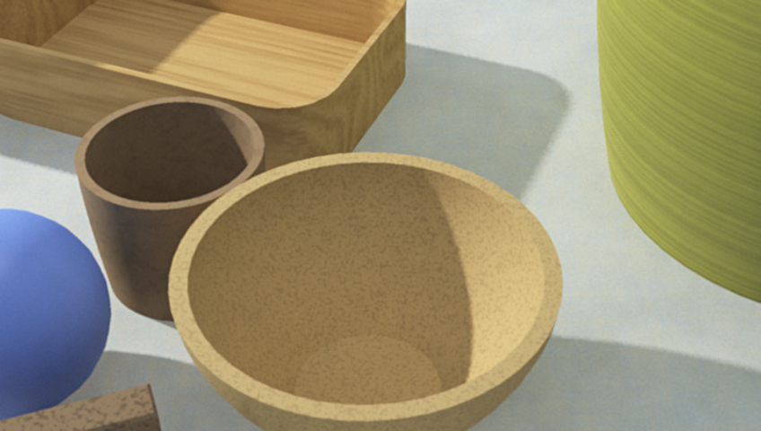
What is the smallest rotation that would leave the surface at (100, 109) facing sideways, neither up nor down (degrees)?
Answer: 0°
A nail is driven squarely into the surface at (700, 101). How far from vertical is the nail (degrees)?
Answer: 84°
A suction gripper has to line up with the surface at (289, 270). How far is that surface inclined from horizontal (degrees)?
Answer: 58°
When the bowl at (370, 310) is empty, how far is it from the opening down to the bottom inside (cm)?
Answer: 4.4 centimetres
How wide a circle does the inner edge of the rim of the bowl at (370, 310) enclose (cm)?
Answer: 9.1 centimetres
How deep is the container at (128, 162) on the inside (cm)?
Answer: 4.4 centimetres
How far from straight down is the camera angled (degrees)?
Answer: 50°
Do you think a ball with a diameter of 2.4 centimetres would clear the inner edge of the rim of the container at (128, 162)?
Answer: yes
